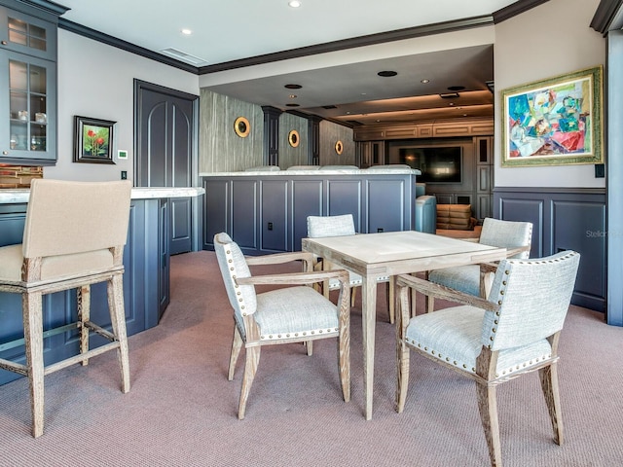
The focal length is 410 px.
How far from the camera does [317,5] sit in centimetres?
397

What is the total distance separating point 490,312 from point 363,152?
34.1ft

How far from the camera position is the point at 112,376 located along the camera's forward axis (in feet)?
7.06

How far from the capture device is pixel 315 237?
9.20 feet

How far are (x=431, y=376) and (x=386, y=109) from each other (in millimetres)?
7793

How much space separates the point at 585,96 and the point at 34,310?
13.1 feet

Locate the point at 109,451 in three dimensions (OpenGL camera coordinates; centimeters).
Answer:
(-75, -82, -153)

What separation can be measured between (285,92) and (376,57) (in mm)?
2076

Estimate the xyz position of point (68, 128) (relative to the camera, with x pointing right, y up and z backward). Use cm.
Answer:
(-265, 114, -446)

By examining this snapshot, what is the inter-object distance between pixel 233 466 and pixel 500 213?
3.59 m

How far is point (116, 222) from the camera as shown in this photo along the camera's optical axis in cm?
192

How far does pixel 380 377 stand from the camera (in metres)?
2.16

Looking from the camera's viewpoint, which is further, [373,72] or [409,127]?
[409,127]

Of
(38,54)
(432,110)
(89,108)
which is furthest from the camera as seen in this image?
(432,110)

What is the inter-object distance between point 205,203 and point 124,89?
196 cm

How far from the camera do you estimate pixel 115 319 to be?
1978mm

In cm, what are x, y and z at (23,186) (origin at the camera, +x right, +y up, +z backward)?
(-299, 49, -424)

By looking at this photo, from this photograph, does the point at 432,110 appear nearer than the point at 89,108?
No

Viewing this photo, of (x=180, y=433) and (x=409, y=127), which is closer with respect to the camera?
(x=180, y=433)

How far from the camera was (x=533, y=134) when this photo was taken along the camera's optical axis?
3752 millimetres

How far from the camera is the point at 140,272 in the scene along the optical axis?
8.95 feet

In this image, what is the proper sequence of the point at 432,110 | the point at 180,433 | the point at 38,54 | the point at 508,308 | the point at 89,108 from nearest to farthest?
1. the point at 508,308
2. the point at 180,433
3. the point at 38,54
4. the point at 89,108
5. the point at 432,110

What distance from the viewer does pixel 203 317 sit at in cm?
315
